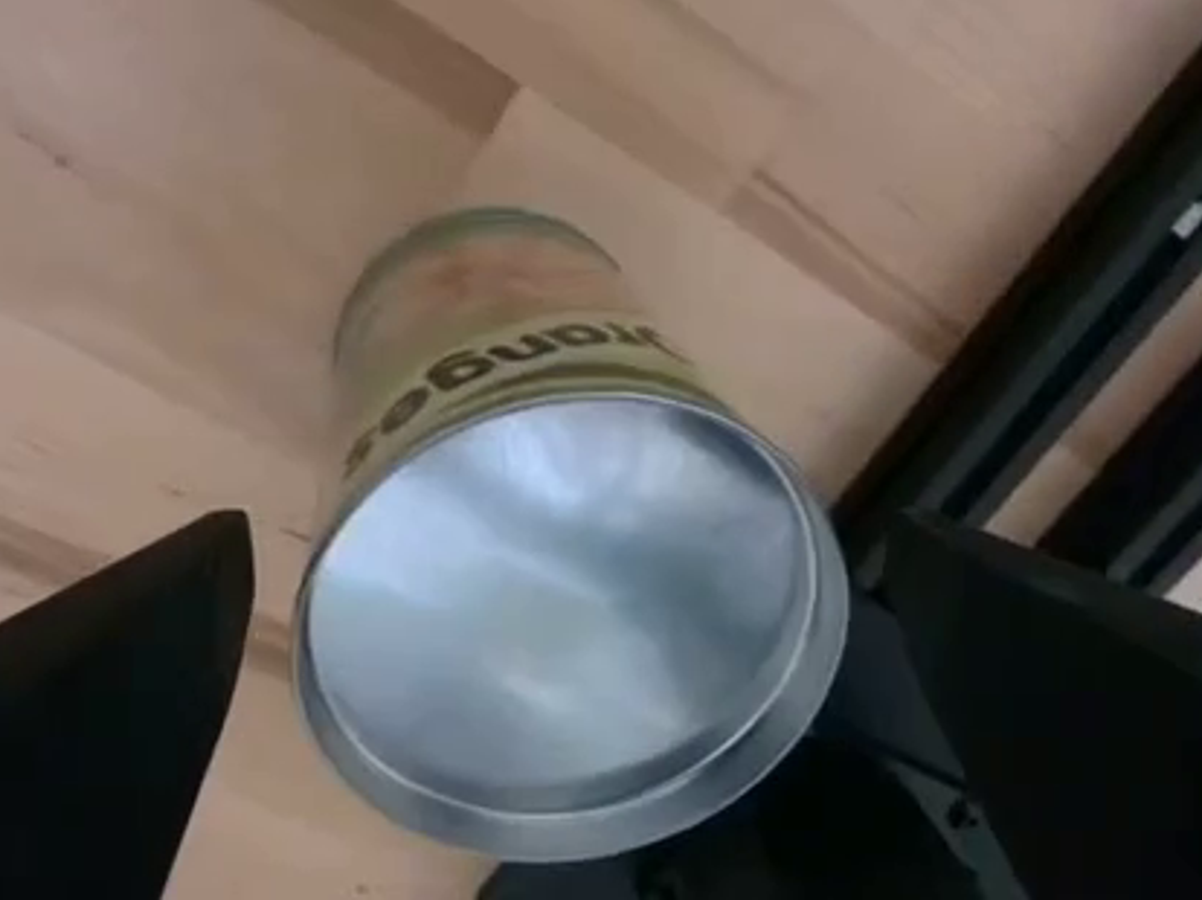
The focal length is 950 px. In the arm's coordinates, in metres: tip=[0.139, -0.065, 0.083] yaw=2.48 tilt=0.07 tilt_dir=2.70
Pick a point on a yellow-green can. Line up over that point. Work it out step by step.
Yellow-green can: at (561, 585)
Where the gripper would land: (575, 504)
Offset right in the picture ≈ -0.001 m
Offset up in the picture ≈ -0.011 m
Picture right, in the arm's axes = (cos(yaw), sin(yaw)) = (cos(2.48), sin(2.48)) = (-0.789, 0.614)
Picture up, in the arm's axes = (-sin(yaw), cos(yaw)) = (-0.614, -0.789)
Move = offset right × picture right + offset up × picture up = -0.001 × (-0.789, 0.614) + (-0.011) × (-0.614, -0.789) = (0.008, 0.008) m
Target = tip + move = (0.139, -0.065) + (0.008, 0.008) = (0.147, -0.057) m
Length of the move = √(0.008² + 0.008²) = 0.011 m
Lined up to begin with (within 0.02 m)? 0.011 < 0.02, so yes
